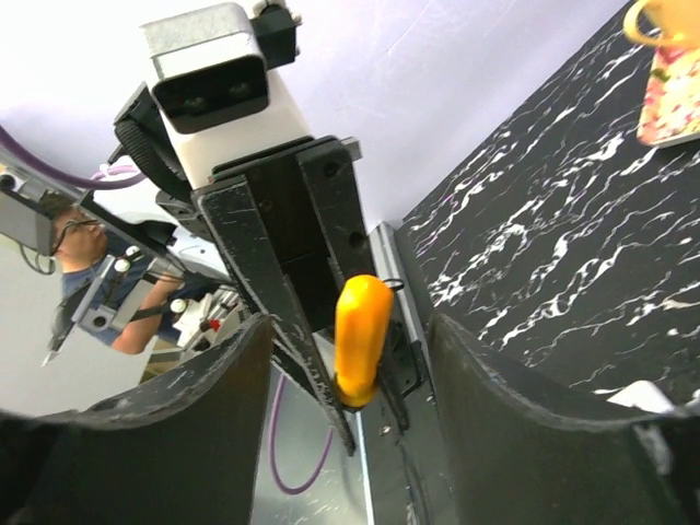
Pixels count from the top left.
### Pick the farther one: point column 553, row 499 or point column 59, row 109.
point column 59, row 109

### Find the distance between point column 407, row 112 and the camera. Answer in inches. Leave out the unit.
29.0

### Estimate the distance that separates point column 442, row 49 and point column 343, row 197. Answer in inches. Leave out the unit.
24.1

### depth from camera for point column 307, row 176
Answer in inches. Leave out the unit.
7.0

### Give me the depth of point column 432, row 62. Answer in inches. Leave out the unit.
27.4

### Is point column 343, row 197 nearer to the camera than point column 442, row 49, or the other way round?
point column 343, row 197

